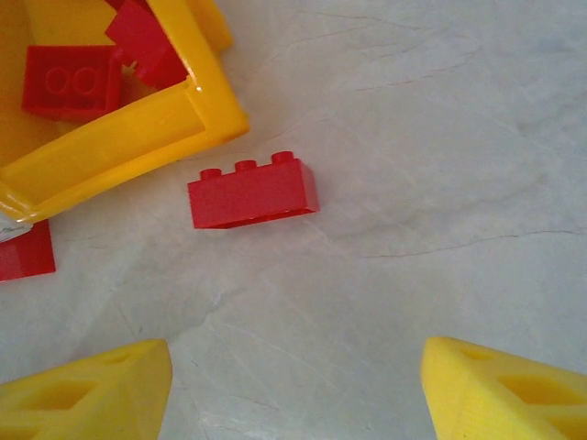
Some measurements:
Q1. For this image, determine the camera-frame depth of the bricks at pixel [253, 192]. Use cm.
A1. 14.0 cm

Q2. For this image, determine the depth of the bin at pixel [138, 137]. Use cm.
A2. 14.6 cm

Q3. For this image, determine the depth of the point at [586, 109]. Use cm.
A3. 14.1 cm

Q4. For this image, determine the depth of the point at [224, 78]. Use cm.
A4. 13.2 cm

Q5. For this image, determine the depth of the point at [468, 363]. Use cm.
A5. 7.3 cm

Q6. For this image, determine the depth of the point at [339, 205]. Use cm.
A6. 16.4 cm

